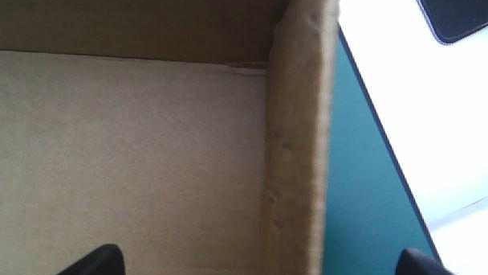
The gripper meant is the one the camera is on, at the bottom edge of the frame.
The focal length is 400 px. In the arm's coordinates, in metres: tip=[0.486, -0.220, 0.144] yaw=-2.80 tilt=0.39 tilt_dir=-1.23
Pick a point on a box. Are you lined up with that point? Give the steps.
Box: pixel (145, 157)
Where the gripper would land: (257, 241)
Gap right in the image ≈ -0.055 m
Gap up in the image ≈ 0.040 m
Image right, in the arm's axes = (cos(yaw), sin(yaw)) = (cos(-2.80), sin(-2.80)) = (-0.942, -0.335)
Image up, in the arm's axes = (-sin(yaw), cos(yaw)) = (0.335, -0.942)
Move = gap right × image right + gap up × image up = -0.055 × (-0.942, -0.335) + 0.040 × (0.335, -0.942) = (0.065, -0.019) m
Target = tip + move = (0.486, -0.220) + (0.065, -0.019) = (0.551, -0.239) m
Distance to move = √(0.065² + (-0.019)²) = 0.068 m
Lined up (within 0.02 m)? 0.068 ≥ 0.02, so no
